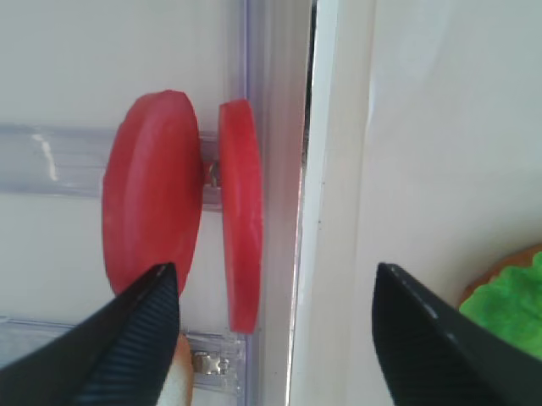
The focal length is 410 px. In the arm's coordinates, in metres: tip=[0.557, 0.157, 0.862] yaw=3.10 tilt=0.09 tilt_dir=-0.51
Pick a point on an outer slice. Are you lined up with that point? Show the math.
Outer slice: at (240, 156)
Where the gripper would land: (286, 188)
Offset right in the image: about -0.010 m
Offset up in the image: about 0.036 m
Image right, in the arm's axes = (cos(yaw), sin(yaw)) = (cos(3.10), sin(3.10)) = (-0.999, 0.042)
Image up, in the arm's axes = (-sin(yaw), cos(yaw)) = (-0.042, -0.999)
Move = offset right * image right + offset up * image up = -0.010 * (-0.999, 0.042) + 0.036 * (-0.042, -0.999) = (0.008, -0.036) m
Goal = tip + move = (0.557, 0.157) + (0.008, -0.036) = (0.565, 0.121) m
Length of the move = sqrt(0.008^2 + (-0.036)^2) = 0.037 m
Lined up (within 0.02 m)? 0.037 >= 0.02, so no
